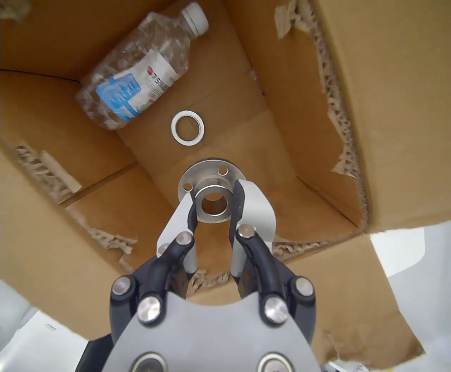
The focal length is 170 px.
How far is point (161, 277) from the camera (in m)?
0.07
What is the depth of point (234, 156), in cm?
27.7
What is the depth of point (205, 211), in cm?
12.8
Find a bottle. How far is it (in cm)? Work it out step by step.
Location: (146, 63)
Endpoints: (91, 118), (201, 8)
Size in the image = √((201 − 91)² + (118 − 8)²) = 156 px
Physical size ≈ 18.3 cm
Depth = focal length × physical size / size in the image = 170 × 18.3 / 156 = 19.9 cm
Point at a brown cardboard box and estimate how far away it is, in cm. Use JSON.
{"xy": [326, 216], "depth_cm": 17.0}
